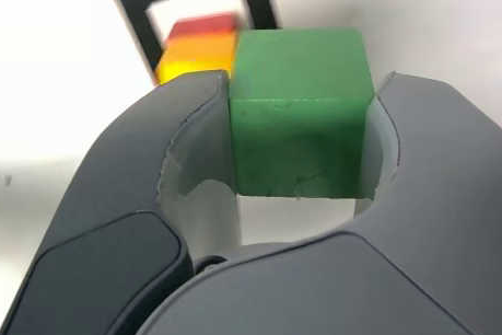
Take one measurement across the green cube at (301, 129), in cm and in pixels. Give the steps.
Actual size ≈ 5.2 cm
Opposite edges: (301, 30), (301, 196)
Size in pixels = 196 - 30 = 166 px
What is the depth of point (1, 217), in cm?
37.7
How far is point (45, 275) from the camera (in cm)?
6.7
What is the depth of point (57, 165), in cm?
34.8
